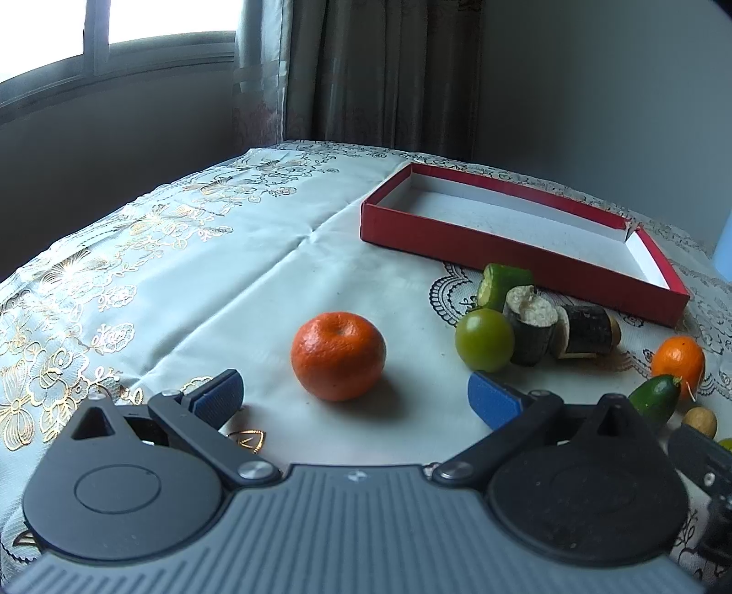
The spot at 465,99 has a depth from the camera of 112 centimeters.
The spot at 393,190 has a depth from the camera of 35 centimeters.
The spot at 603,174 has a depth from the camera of 91 centimeters.
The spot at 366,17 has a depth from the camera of 66 centimeters.
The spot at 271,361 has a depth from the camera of 18 centimeters.
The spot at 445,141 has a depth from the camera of 115 centimeters.
